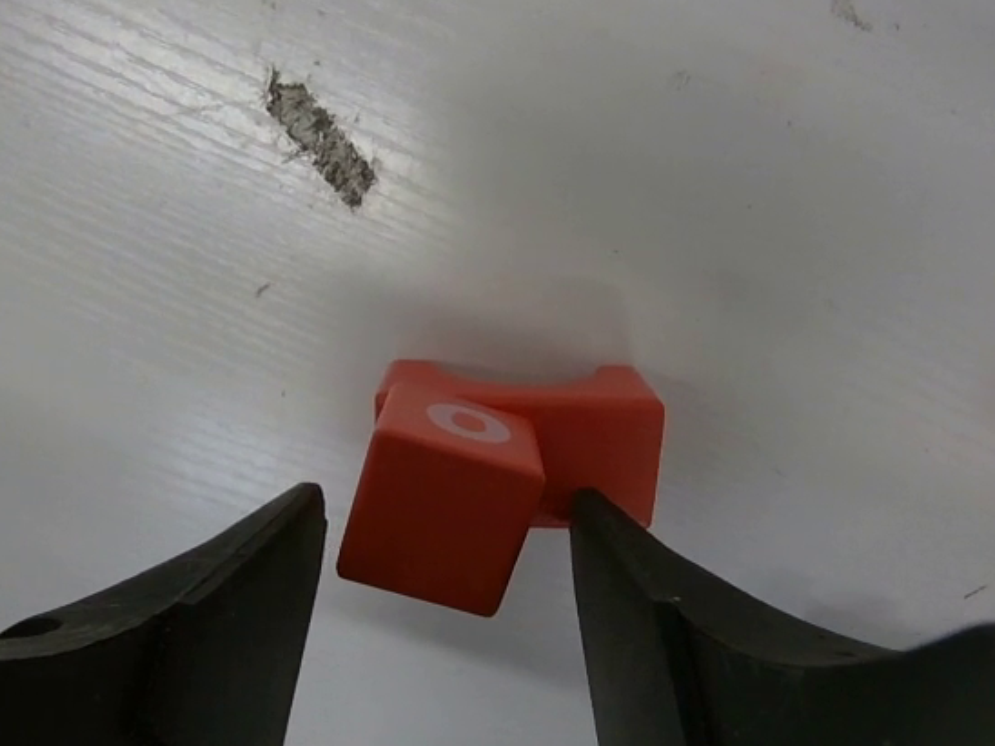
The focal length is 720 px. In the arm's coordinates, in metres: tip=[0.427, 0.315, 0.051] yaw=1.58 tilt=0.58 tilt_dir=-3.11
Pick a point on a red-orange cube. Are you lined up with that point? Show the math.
Red-orange cube: pixel (429, 509)
Going straight down, the gripper lands at: (444, 503)
Gap right in the image ≈ -0.001 m
Gap up in the image ≈ 0.011 m
Image right, in the arm's axes = (cos(yaw), sin(yaw)) = (cos(1.58), sin(1.58)) = (-0.009, 1.000)
Image up, in the arm's axes = (-sin(yaw), cos(yaw)) = (-1.000, -0.009)
Move = gap right * image right + gap up * image up = -0.001 * (-0.009, 1.000) + 0.011 * (-1.000, -0.009) = (-0.011, -0.001) m
Goal = tip + move = (0.427, 0.315) + (-0.011, -0.001) = (0.416, 0.314) m
Length of the move = sqrt((-0.011)^2 + (-0.001)^2) = 0.011 m
Lined up (within 0.02 m)? 0.011 < 0.02, so yes
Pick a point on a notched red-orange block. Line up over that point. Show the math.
Notched red-orange block: pixel (601, 436)
Going straight down, the gripper lands at: (444, 503)
Gap right in the image ≈ 0.032 m
Gap up in the image ≈ 0.015 m
Image right, in the arm's axes = (cos(yaw), sin(yaw)) = (cos(1.58), sin(1.58)) = (-0.009, 1.000)
Image up, in the arm's axes = (-sin(yaw), cos(yaw)) = (-1.000, -0.009)
Move = gap right * image right + gap up * image up = 0.032 * (-0.009, 1.000) + 0.015 * (-1.000, -0.009) = (-0.015, 0.032) m
Goal = tip + move = (0.427, 0.315) + (-0.015, 0.032) = (0.412, 0.347) m
Length of the move = sqrt((-0.015)^2 + 0.032^2) = 0.035 m
Lined up before moving (within 0.02 m)? 0.035 >= 0.02, so no
